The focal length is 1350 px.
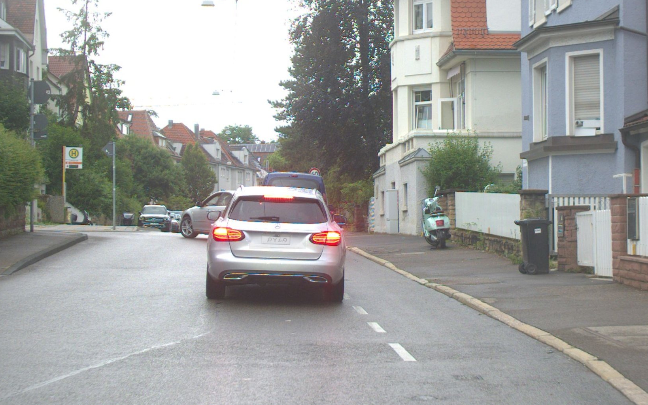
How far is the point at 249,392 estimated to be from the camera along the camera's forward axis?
980cm

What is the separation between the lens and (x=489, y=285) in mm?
20200

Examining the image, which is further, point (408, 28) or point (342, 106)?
point (342, 106)

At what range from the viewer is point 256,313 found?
15843mm

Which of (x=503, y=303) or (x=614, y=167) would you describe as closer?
(x=503, y=303)

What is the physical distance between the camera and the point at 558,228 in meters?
22.3

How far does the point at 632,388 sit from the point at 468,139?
30682 millimetres

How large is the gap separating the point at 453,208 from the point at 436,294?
12.7 metres

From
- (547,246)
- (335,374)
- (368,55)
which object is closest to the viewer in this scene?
(335,374)

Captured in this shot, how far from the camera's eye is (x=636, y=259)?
19022 millimetres

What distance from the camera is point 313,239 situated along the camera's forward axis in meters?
16.4

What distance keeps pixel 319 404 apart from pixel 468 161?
1178 inches

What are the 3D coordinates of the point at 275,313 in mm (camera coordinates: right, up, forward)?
(-571, -1297, 15870)

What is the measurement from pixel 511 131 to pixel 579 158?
1367cm

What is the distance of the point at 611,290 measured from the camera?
59.2 feet

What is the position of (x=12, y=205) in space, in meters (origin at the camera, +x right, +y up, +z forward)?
(-6.84, -0.07, 29.78)

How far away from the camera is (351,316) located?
15660 millimetres

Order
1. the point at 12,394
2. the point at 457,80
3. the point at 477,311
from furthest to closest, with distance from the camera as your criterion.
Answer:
the point at 457,80 > the point at 477,311 > the point at 12,394

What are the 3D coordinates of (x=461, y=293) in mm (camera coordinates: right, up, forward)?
(1897, -1254, 18694)

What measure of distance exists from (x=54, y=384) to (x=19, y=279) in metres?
10.4

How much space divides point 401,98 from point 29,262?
104ft

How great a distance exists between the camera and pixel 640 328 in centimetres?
1359

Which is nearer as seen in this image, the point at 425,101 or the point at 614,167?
the point at 614,167
